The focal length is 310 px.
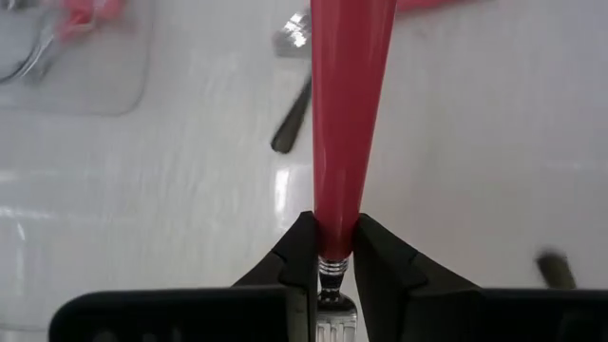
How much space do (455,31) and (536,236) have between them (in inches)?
7.81

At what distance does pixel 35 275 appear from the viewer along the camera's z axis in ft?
1.077

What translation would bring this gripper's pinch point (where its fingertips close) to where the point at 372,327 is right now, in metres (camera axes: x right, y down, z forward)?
(0.007, 0.021, -0.029)

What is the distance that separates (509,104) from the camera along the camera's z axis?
0.906 ft

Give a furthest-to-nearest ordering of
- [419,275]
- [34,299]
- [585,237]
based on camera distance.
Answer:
[34,299] → [585,237] → [419,275]

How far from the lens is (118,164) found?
32.9 cm

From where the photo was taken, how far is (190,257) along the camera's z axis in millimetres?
305

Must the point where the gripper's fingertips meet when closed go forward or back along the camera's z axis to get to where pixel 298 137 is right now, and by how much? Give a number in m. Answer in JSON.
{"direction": "forward", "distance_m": 0.189}

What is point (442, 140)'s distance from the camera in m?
0.281

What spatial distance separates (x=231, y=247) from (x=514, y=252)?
0.835ft

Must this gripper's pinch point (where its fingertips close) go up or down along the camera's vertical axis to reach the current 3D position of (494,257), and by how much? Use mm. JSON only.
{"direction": "down", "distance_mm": 53}

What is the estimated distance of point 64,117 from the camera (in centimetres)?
34.5

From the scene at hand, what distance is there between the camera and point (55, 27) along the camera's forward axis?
0.355 meters

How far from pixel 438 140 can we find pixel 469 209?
2.66 inches

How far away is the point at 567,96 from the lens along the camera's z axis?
269 millimetres

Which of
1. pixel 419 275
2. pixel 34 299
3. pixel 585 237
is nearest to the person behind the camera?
pixel 419 275

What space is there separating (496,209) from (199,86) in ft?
1.017

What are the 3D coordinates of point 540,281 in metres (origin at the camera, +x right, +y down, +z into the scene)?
(0.196, 0.090, 0.255)

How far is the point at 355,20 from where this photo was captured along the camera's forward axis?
0.202 ft

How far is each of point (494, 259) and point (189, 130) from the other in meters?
0.314

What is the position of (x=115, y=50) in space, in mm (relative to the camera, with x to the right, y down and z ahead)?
(-213, -138, 339)

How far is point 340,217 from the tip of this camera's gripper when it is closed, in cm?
2.1

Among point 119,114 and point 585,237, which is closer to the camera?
point 585,237

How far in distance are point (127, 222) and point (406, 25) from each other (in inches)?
13.55

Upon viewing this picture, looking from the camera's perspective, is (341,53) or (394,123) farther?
(394,123)

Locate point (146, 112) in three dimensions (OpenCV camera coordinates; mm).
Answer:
(-172, -67, 330)

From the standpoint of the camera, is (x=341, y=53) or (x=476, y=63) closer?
(x=341, y=53)
